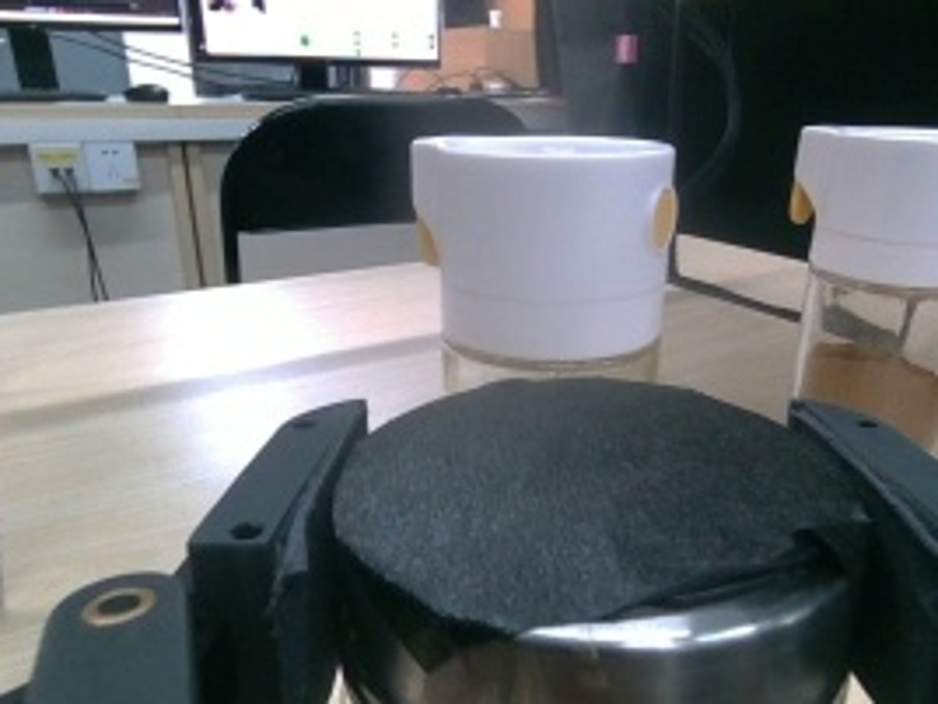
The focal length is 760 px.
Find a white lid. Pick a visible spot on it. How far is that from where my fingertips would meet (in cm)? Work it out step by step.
Where the fingertips would meet: pixel (570, 456), depth: about 11.4 cm
White lid: pixel (908, 187), depth: about 24.4 cm
Forward = object depth - fingertip depth = 24.4 - 11.4 = 13.0 cm
Right of the fingertips: about 12.1 cm
Down from the fingertips: about -7.8 cm
Straight-line distance = sqrt(forward^2 + right^2 + down^2) = sqrt(13.0^2 + 12.1^2 + (-7.8)^2) = 19.4 cm
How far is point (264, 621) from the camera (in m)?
0.068
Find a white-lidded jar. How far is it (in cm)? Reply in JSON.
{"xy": [547, 208], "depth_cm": 17.1}
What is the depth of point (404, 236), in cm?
164.5
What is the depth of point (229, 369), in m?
0.413
